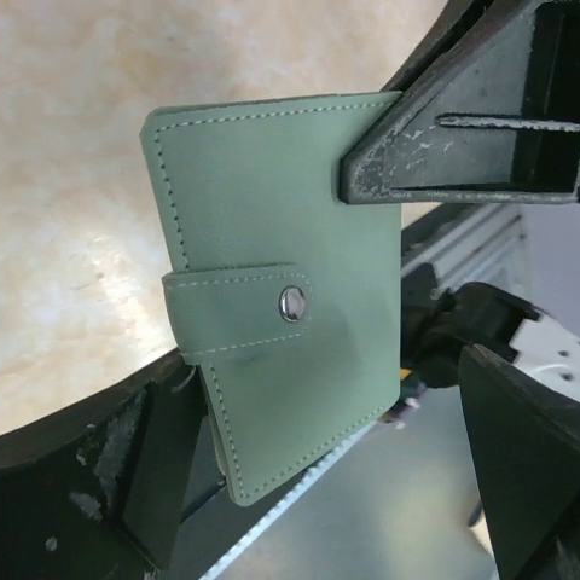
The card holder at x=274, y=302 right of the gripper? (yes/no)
no
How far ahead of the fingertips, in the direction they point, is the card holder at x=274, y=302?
0.8 cm
